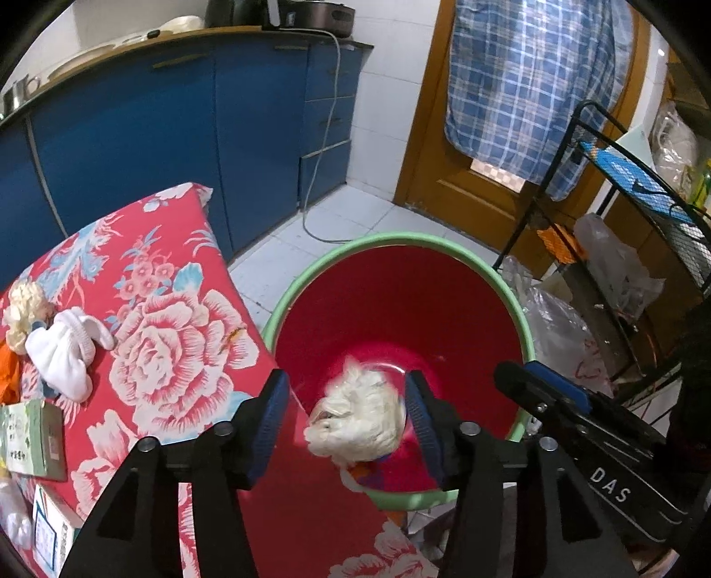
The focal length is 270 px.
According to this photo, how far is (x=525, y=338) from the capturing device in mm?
217

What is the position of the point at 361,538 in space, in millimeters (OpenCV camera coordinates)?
(6, 123, 106)

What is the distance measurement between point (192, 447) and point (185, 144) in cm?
71.8

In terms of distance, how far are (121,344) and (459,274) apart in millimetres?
316

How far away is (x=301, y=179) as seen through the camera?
3.400 feet

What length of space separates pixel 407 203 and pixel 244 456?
139.8cm

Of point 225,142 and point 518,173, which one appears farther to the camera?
point 518,173

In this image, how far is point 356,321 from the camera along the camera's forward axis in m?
0.378

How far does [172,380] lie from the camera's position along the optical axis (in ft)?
0.470

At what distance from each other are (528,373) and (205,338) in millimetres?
198

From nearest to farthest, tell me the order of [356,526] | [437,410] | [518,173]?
1. [437,410]
2. [356,526]
3. [518,173]

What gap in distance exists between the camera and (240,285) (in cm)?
89.3

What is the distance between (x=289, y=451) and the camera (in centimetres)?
13.2

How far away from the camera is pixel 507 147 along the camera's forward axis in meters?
0.847

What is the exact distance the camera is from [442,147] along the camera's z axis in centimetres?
101.8

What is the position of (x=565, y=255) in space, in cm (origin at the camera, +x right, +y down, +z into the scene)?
(38.6, -8.7, 37.5)

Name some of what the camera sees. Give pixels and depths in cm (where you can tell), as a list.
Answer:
- blurred cream paper wad (359,411)
- black wire rack (622,231)
- white sock (67,351)
- red floral cloth (177,356): 15.5 cm

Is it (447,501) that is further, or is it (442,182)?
(442,182)
